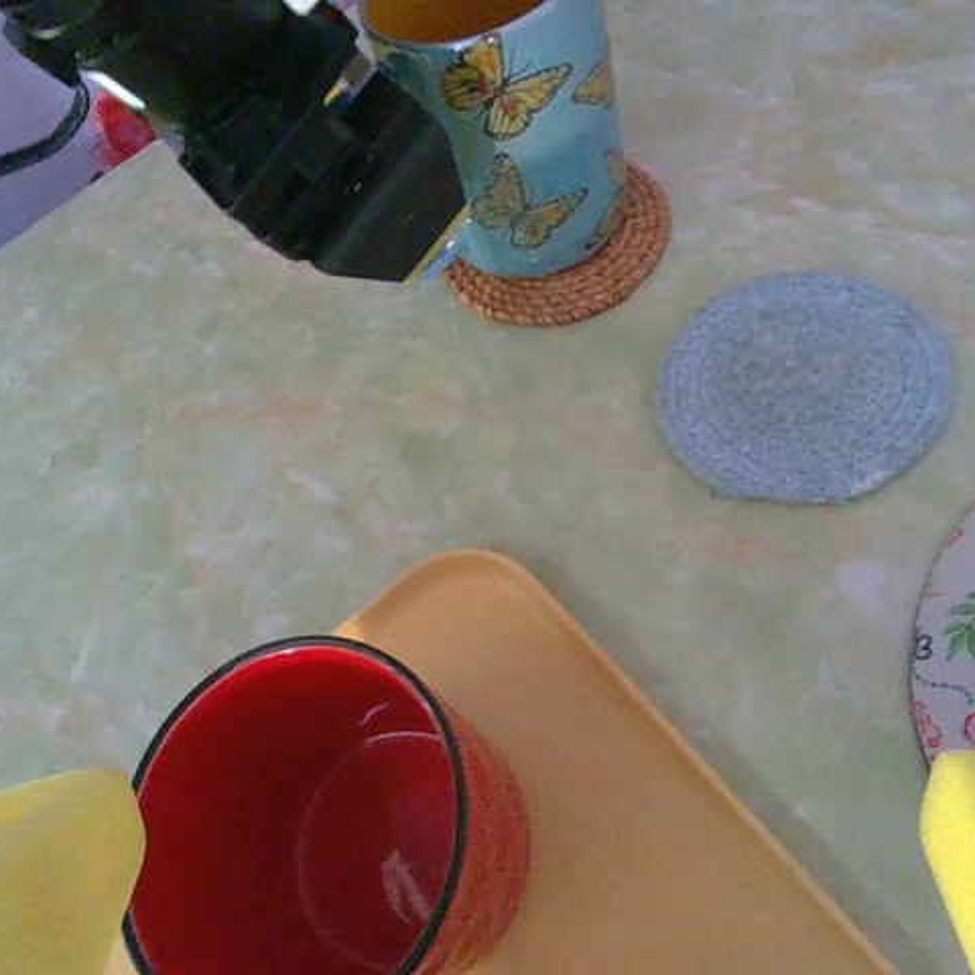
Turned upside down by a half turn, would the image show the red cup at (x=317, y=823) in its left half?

no

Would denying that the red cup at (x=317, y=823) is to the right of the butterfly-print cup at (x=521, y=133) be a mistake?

no

